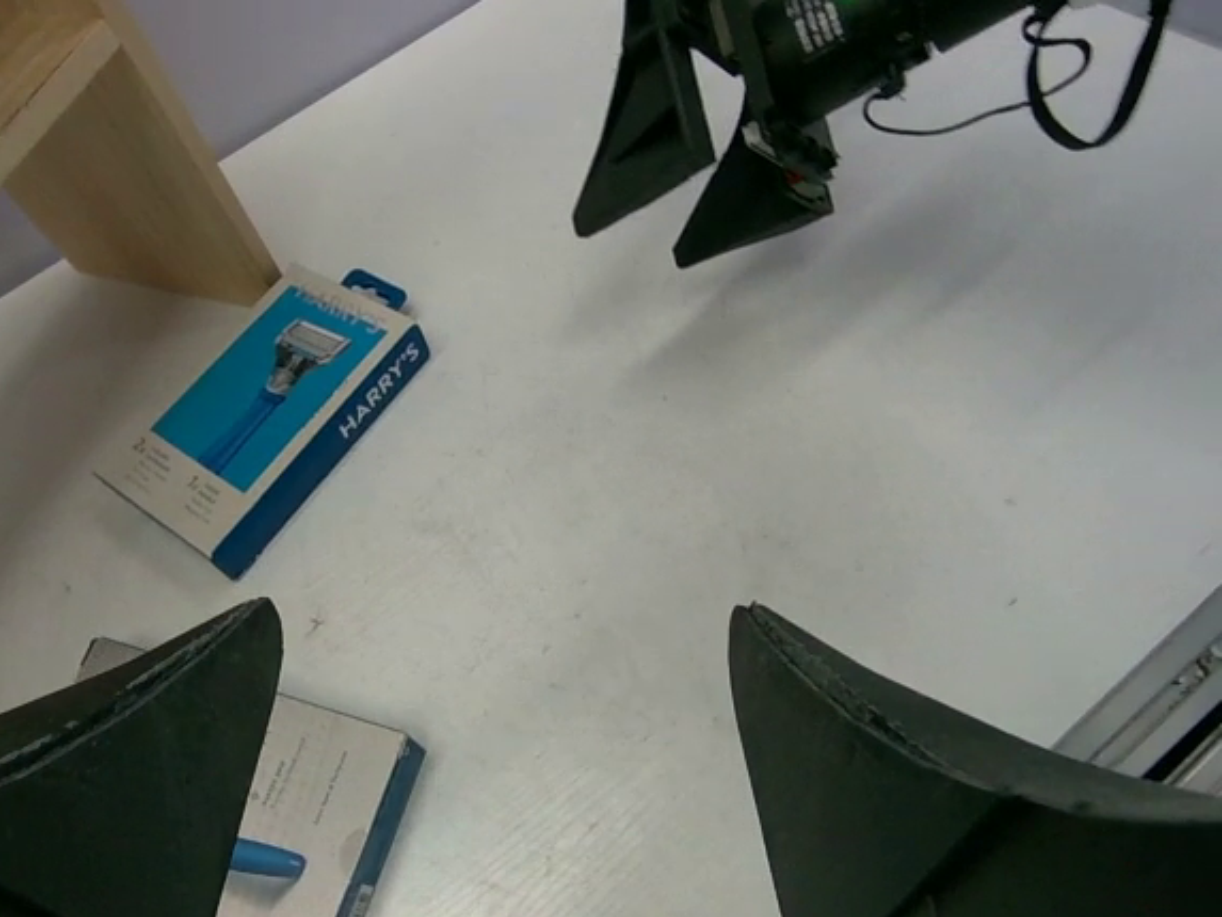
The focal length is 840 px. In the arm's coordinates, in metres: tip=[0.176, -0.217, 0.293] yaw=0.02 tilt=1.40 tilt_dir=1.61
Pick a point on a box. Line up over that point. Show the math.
Box: at (323, 357)
Going straight down, the gripper lands at: (616, 851)
Offset right in the image ≈ -0.167 m
Offset up in the image ≈ 0.283 m
Image right, in the arm's axes = (cos(yaw), sin(yaw)) = (cos(0.02), sin(0.02)) = (1.000, 0.020)
Image up, in the arm's axes = (-sin(yaw), cos(yaw)) = (-0.020, 1.000)
Move = offset right × image right + offset up × image up = -0.167 × (1.000, 0.020) + 0.283 × (-0.020, 1.000) = (-0.173, 0.280) m
New position = tip + move = (0.176, -0.217) + (-0.173, 0.280) = (0.003, 0.063) m
Length of the move = √((-0.173)² + 0.280²) = 0.329 m
Lined up before moving (within 0.02 m)? 0.329 ≥ 0.02, so no
